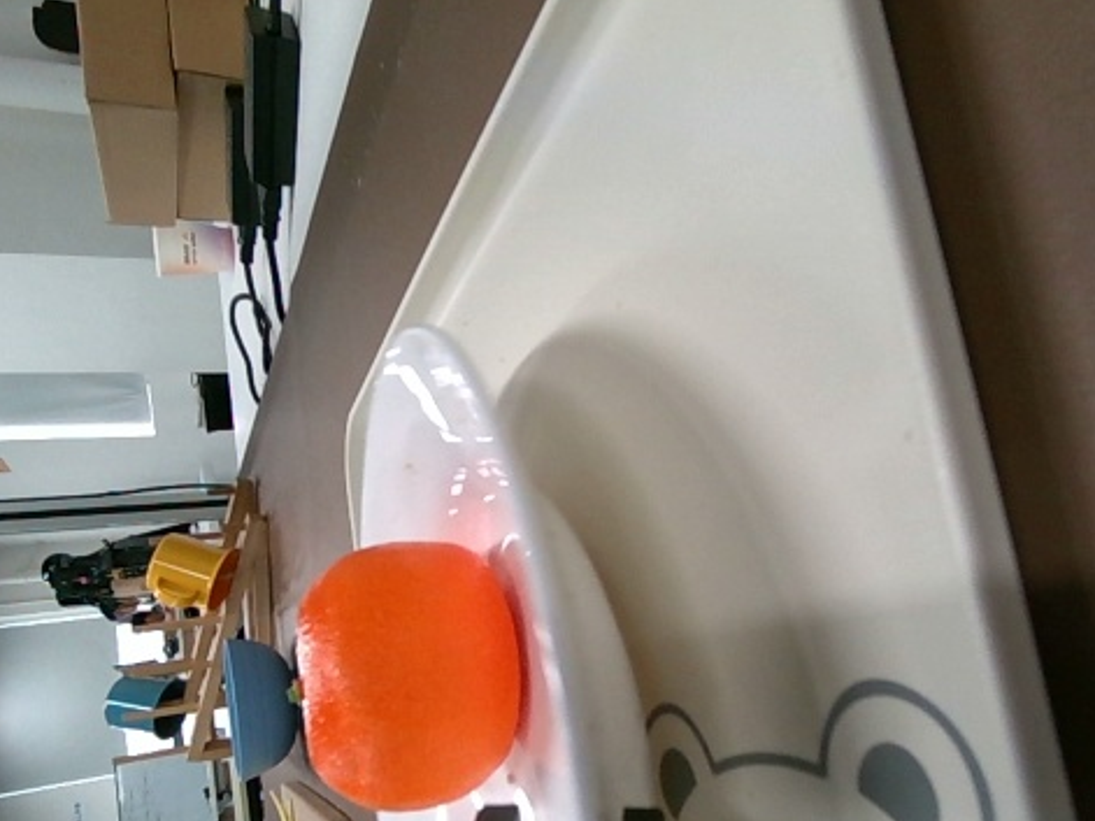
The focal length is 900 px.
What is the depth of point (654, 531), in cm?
19.5
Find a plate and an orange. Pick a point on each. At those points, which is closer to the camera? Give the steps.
Plate: pixel (431, 468), depth ≈ 24.7 cm
Orange: pixel (405, 647), depth ≈ 20.1 cm
Depths: 20.1 < 24.7
Closer to the camera: orange
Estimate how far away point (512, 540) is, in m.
0.21
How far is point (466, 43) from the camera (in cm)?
28.4
